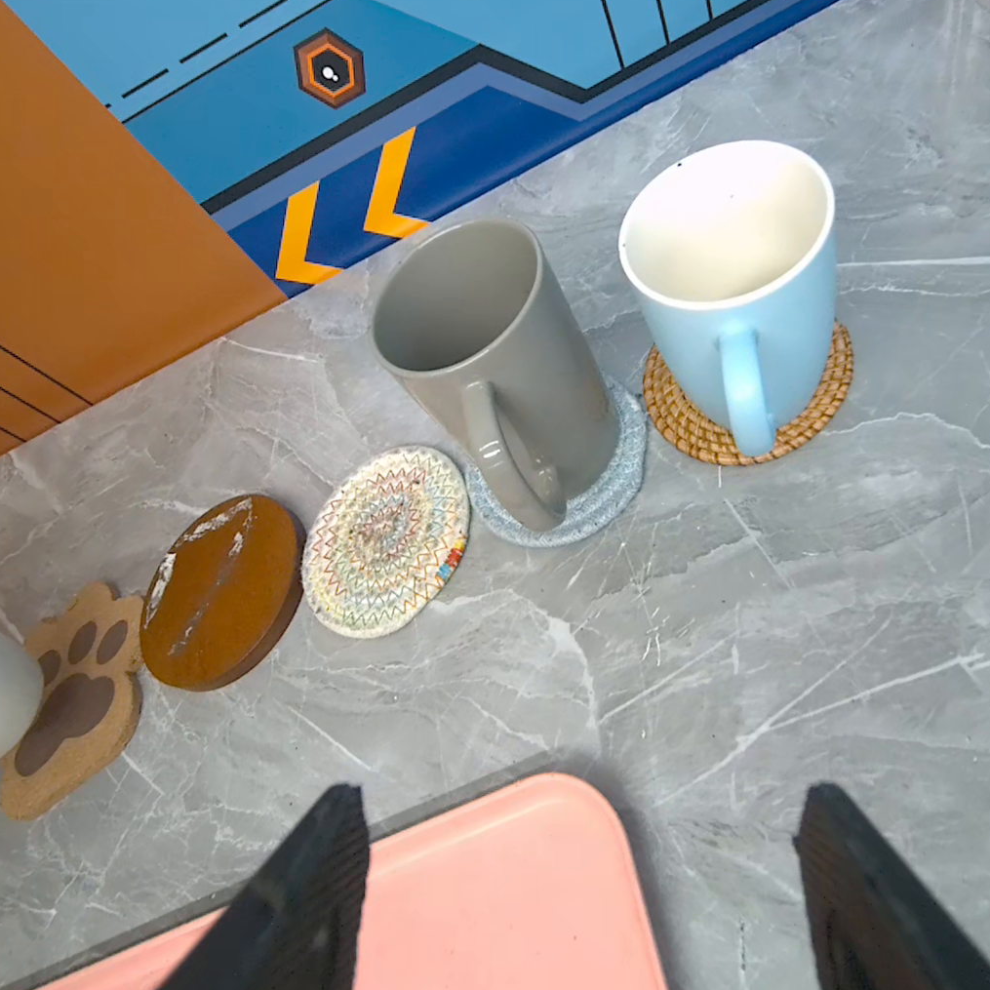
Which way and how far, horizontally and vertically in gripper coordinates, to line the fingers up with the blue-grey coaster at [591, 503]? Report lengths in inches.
Right by 0.1 in and down by 3.5 in
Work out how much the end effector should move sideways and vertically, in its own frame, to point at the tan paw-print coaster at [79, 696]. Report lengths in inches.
Left by 11.7 in and down by 8.3 in
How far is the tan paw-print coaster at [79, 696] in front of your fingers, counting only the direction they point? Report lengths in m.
0.223 m
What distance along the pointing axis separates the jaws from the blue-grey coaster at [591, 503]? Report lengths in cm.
22.5 cm
